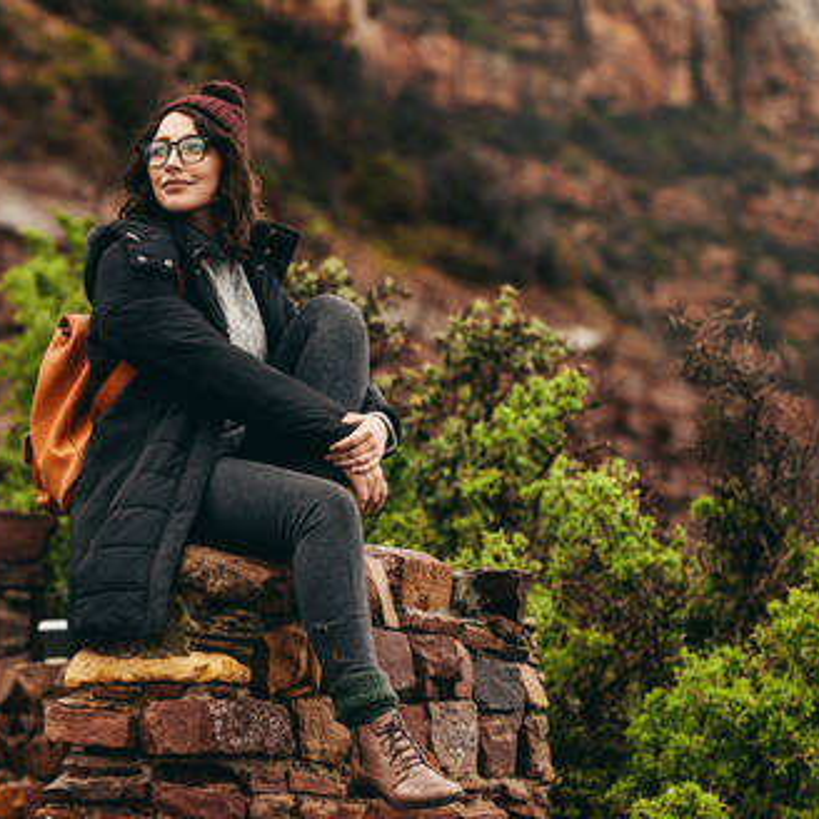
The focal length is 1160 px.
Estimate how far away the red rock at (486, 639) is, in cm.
443.2
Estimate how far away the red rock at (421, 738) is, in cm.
392.4
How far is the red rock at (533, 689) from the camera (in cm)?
453.9
